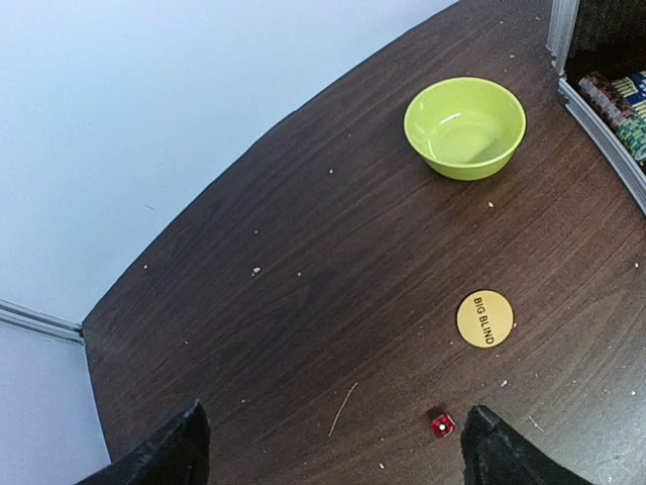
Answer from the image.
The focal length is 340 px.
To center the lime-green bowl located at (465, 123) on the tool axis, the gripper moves 136 millimetres to the right and 78 millimetres up.
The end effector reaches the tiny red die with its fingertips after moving 85 millimetres to the right, 131 millimetres down and 95 millimetres forward.
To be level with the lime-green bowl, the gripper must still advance 284 millimetres.
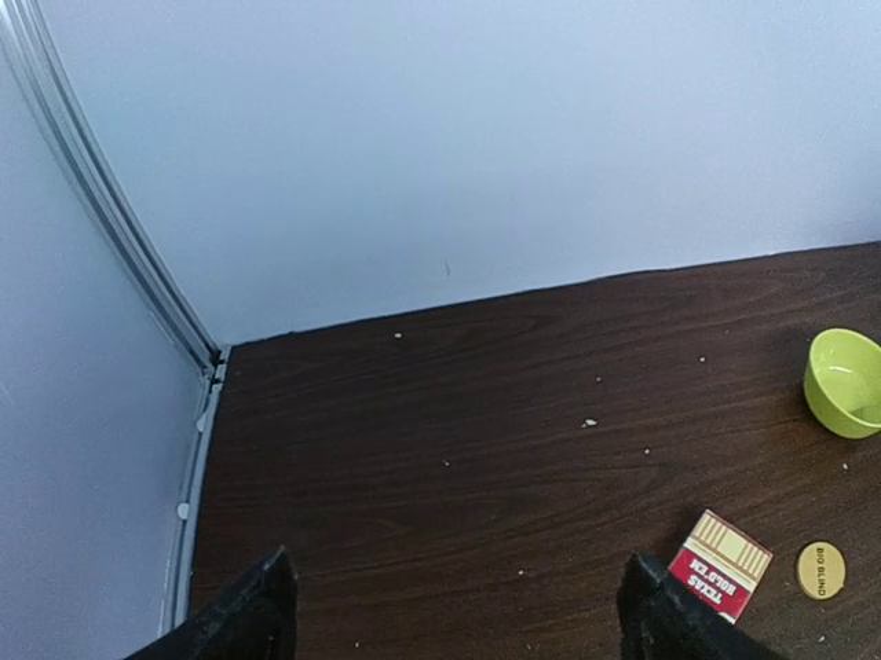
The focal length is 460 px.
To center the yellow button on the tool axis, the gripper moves 289 millimetres to the right and 177 millimetres down.
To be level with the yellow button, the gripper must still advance 103 millimetres.
